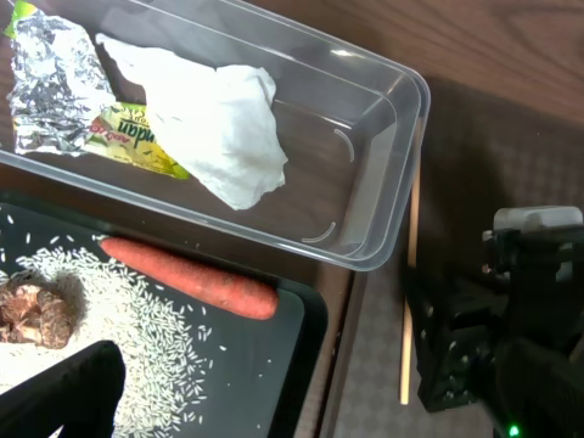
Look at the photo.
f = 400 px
Is the carrot narrow enough to fit between the fingers when they open to 0.4 inches?
Answer: no
To end up at the white tissue, should the yellow-green packet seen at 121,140 be nudged left or right?
Answer: right
Along the camera's axes, how far is it from the foil wrapper seen at 61,95 to the yellow-green packet seen at 121,140 in each of left/right, up/down and forward/back?
Answer: right: 1.6 inches, down: 1.2 inches and forward: 0.3 inches
